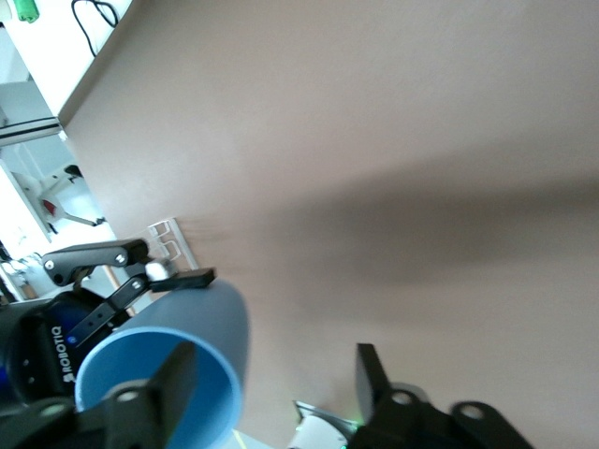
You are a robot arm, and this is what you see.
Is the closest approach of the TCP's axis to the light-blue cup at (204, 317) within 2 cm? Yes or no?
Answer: No.
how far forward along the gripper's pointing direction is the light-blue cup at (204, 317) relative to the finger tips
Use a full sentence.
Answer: The along-axis distance from the fingertips to the light-blue cup at (204, 317) works out to 0.031 m.
